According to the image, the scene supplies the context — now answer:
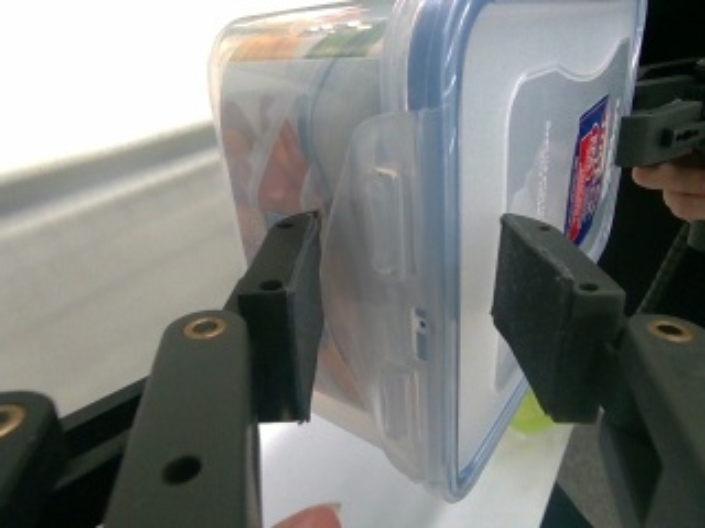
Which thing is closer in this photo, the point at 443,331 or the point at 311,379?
the point at 311,379

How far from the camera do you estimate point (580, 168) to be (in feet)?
0.671

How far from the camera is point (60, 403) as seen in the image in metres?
0.270

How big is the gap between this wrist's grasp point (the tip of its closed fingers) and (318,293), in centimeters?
2.2

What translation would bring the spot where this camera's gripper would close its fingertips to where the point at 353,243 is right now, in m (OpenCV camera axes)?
(-0.010, -0.001, 0.020)

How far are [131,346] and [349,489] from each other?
0.548ft

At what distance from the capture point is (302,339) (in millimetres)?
90

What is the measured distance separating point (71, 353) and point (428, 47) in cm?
28.0

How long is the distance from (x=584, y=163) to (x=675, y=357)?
163mm

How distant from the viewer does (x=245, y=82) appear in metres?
0.142

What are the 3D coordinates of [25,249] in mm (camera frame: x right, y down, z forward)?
(-206, -9, 312)

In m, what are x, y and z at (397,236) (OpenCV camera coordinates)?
(0.011, -0.007, 0.113)

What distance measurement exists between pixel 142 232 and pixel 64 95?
5.72 inches

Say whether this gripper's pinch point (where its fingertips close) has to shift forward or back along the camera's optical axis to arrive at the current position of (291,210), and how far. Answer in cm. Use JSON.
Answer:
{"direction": "forward", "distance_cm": 4.0}

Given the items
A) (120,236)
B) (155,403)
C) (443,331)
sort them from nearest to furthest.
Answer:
(155,403)
(443,331)
(120,236)

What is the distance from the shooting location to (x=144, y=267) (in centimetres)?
33.9

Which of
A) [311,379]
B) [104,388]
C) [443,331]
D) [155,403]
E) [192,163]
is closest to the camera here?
[155,403]

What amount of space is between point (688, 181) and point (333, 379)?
0.803 ft

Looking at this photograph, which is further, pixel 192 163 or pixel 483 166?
pixel 192 163

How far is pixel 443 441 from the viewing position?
14.1 centimetres

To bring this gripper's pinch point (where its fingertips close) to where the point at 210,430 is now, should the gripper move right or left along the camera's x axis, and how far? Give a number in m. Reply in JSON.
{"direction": "left", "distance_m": 0.028}

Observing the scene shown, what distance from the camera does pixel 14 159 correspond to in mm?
349

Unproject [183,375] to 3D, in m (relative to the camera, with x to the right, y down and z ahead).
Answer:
(-0.023, 0.015, 0.067)

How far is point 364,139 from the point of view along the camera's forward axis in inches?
4.29

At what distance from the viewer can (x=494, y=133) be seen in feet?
0.418

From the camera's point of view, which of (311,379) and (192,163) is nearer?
(311,379)

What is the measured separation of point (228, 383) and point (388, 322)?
7.0cm
